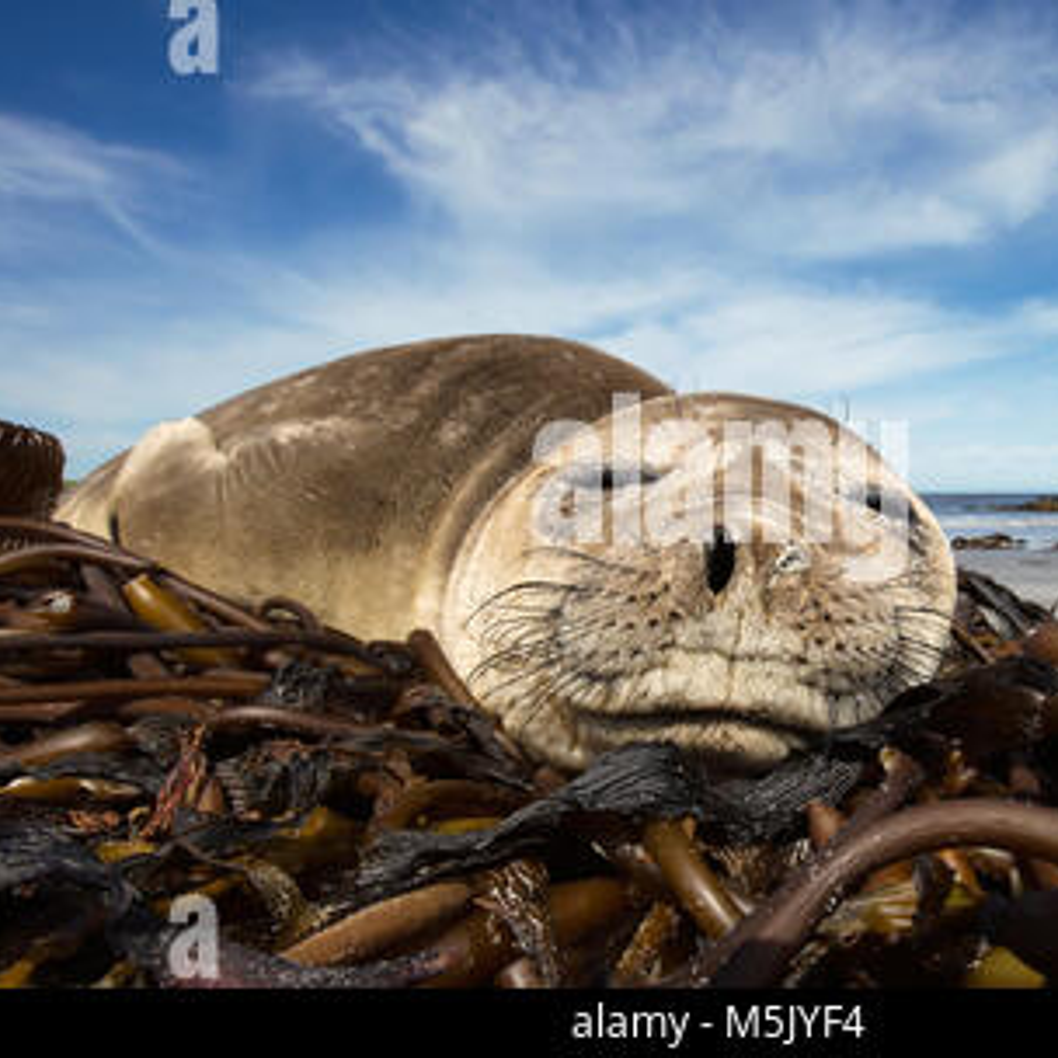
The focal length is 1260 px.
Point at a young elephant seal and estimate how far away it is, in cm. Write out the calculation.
Position in the image: (562, 541)
Edge pixels: (95, 471), (951, 610)
Size in pixels = sqrt((951 - 95)**2 + (610 - 471)**2) = 867 px
Physical size ~ 55.0 cm
Distance = focal length * physical size / size in pixels = 1260 * 55.0 / 867 = 79.9 cm
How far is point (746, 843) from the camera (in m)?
0.547
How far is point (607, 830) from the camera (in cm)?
53.1
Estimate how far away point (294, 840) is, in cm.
56.5
